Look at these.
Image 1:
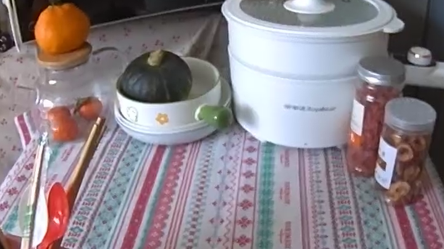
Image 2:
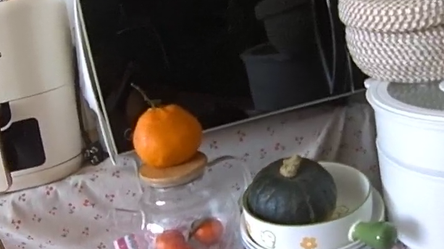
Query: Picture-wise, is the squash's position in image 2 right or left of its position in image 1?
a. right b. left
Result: a. right
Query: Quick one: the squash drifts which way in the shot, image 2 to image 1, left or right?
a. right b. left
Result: b. left
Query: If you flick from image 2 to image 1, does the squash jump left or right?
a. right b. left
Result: b. left
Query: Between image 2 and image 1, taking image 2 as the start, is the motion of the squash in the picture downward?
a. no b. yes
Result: a. no
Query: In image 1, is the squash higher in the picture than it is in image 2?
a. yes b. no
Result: a. yes
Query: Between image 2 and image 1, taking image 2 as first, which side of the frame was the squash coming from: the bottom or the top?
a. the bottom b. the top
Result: a. the bottom
